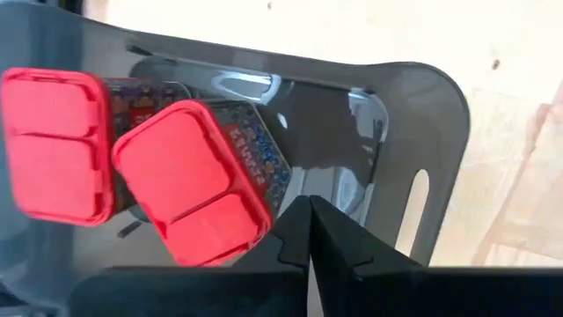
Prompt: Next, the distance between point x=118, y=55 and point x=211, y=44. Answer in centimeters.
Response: About 6.5 cm

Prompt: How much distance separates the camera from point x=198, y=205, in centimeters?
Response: About 11.2 cm

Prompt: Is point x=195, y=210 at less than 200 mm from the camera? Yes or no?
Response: Yes

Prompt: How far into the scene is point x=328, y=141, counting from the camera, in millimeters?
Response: About 182 mm

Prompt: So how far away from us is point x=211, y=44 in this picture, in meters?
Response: About 0.178 m

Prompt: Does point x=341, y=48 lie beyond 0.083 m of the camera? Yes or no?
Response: Yes

